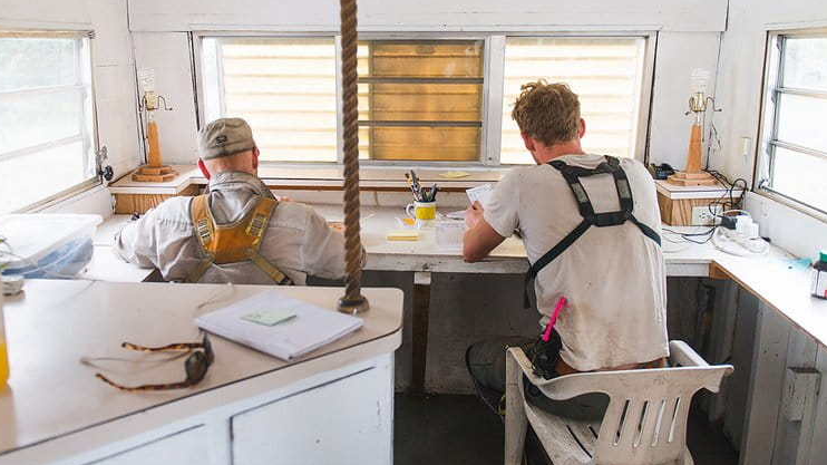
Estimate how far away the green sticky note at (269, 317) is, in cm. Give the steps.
Edges: (243, 316), (295, 318)
True size ≈ 10.4 cm
Apparent size = √((295 − 243)² + (318 − 316)²) = 52 px
Focal length ≈ 720 px
Depth = focal length × true size ÷ apparent size = 720 × 10.4 ÷ 52 = 144.0 cm
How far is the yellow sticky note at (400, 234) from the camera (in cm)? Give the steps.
Edges: (386, 235), (419, 235)
True size ≈ 13.9 cm
Apparent size = 419 − 386 = 33 px
Depth = focal length × true size ÷ apparent size = 720 × 13.9 ÷ 33 = 303.3 cm
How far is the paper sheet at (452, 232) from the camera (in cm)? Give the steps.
Edges: (450, 218), (450, 250)
True size ≈ 13.3 cm
Apparent size = 250 − 218 = 32 px
Depth = focal length × true size ÷ apparent size = 720 × 13.3 ÷ 32 = 299.2 cm
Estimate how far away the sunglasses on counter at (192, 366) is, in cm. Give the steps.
Edges: (94, 373), (214, 359)
True size ≈ 20.5 cm
Apparent size = √((214 − 94)² + (373 − 359)²) = 121 px
Depth = focal length × true size ÷ apparent size = 720 × 20.5 ÷ 121 = 122.0 cm
